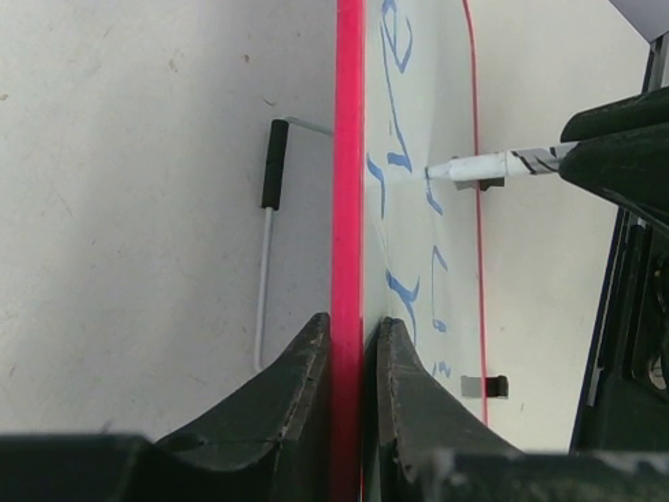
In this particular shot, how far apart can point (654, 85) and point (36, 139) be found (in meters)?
0.57

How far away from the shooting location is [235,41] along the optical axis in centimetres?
35.7

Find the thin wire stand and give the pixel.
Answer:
[270,206]

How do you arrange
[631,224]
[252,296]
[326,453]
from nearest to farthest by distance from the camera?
[326,453]
[252,296]
[631,224]

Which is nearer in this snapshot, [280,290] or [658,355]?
[280,290]

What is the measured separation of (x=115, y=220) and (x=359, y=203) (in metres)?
0.21

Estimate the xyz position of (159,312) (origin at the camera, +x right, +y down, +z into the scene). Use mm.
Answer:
(-88, 31, 307)

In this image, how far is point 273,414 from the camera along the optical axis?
8.5 cm

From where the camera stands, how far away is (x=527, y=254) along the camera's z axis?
0.44 m

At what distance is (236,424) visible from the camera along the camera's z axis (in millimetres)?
82

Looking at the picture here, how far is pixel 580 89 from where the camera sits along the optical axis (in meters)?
0.52

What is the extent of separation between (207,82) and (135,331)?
144 mm

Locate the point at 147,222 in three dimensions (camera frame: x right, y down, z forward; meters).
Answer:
(-0.095, -0.014, 0.312)

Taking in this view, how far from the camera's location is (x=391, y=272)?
0.15 m

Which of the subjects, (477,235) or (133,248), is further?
(477,235)

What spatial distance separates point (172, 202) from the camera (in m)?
0.32

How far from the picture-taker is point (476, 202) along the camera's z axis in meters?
0.41

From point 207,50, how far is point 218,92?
0.03 metres
